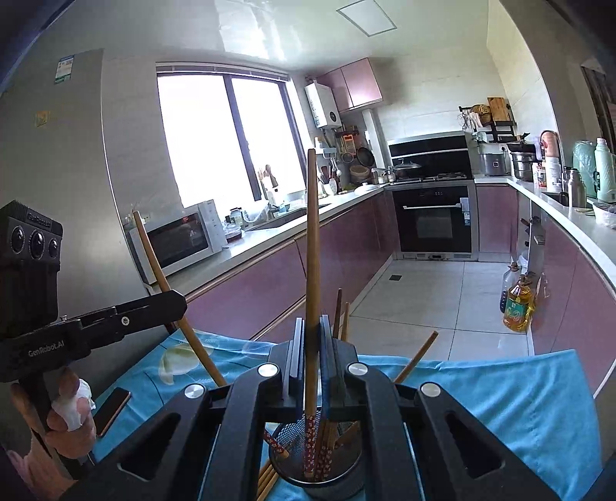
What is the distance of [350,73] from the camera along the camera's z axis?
1.940 metres

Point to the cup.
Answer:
(347, 482)

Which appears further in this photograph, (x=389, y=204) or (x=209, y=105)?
(x=389, y=204)

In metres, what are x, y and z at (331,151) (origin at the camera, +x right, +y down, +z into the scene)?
(0.236, -1.224, 2.298)

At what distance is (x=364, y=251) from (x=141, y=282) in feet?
5.330

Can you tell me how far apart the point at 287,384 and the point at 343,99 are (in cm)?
287.1

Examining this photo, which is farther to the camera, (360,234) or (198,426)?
(360,234)

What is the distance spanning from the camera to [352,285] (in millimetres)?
1726

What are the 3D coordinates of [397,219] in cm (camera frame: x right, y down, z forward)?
(87.1, -47.0, 219.9)

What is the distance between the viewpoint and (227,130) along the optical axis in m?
1.572

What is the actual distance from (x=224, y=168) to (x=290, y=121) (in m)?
1.038

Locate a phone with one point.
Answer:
(112, 409)

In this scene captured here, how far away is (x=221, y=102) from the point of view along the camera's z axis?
4.863ft

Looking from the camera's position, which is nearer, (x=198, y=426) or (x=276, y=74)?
(x=198, y=426)

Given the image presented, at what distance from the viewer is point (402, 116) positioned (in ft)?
6.927

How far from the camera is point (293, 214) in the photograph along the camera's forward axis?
69.59 inches

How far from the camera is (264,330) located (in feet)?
3.487

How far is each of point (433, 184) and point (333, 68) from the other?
174.4 centimetres

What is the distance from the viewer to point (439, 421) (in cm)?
4.9
